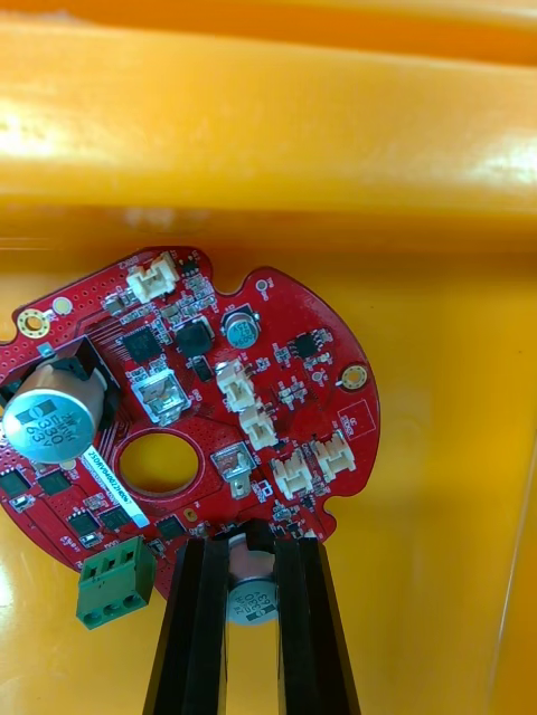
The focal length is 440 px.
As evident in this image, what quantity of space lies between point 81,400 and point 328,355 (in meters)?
0.06

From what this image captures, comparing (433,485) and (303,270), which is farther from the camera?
(433,485)

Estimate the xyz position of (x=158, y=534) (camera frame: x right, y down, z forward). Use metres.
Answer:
(-0.026, 0.050, 0.116)

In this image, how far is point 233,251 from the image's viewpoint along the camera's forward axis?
0.10 m

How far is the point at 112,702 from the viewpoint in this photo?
13.0cm

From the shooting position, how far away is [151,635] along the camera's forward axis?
0.416 feet

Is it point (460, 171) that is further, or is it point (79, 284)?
point (79, 284)

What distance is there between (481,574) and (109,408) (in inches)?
5.17

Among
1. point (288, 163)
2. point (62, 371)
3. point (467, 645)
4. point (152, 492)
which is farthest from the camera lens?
point (467, 645)

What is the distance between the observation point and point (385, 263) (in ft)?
0.37

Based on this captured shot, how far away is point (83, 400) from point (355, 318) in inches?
2.69

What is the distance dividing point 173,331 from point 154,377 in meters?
0.01

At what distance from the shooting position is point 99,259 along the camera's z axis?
0.10m

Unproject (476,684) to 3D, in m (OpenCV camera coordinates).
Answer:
(0.078, 0.121, 0.155)

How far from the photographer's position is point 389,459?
127 millimetres

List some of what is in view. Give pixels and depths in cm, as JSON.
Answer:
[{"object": "round red circuit board", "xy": [190, 391], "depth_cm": 10.6}]

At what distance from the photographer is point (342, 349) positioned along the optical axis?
110 millimetres

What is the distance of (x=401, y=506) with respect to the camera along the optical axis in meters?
0.13
